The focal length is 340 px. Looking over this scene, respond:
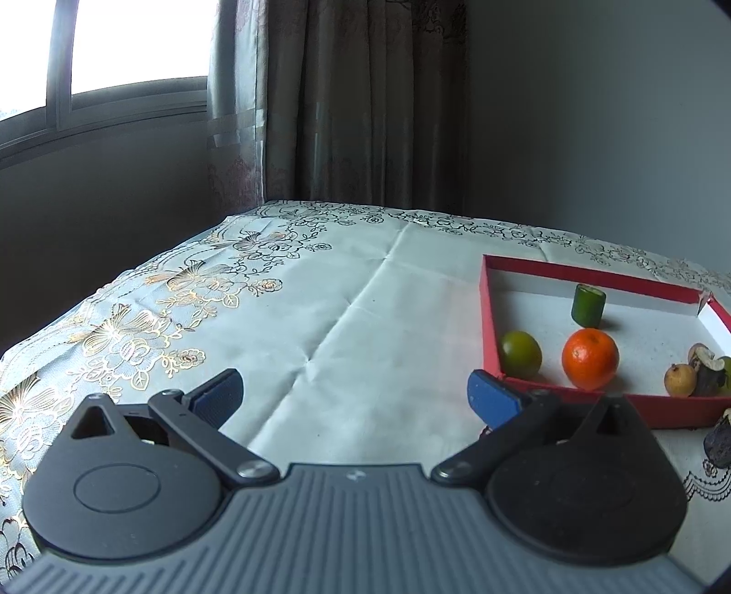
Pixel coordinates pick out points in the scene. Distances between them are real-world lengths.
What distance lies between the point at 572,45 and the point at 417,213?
0.925 m

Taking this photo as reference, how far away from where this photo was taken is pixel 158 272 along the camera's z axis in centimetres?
35.4

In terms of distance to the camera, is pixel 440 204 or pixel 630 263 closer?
pixel 630 263

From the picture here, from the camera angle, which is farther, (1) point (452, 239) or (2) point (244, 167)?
(2) point (244, 167)

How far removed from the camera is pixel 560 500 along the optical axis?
0.045 meters

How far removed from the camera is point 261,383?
0.209 metres

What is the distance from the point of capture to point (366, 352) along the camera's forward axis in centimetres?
23.8

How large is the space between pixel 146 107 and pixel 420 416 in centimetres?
78.4

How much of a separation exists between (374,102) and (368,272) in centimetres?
61.0

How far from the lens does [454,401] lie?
0.643ft

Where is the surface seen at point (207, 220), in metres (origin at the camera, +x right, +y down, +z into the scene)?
(-0.356, -0.164, 0.751)

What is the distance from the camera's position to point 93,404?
0.075m

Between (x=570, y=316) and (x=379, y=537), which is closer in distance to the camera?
(x=379, y=537)

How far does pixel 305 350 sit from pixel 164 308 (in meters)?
0.154

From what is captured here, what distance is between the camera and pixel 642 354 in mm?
218

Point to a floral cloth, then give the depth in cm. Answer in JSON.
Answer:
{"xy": [320, 320], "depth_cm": 27.5}

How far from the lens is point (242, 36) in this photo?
21.00 inches

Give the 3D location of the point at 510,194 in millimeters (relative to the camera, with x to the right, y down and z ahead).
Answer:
(555, -339, 1103)
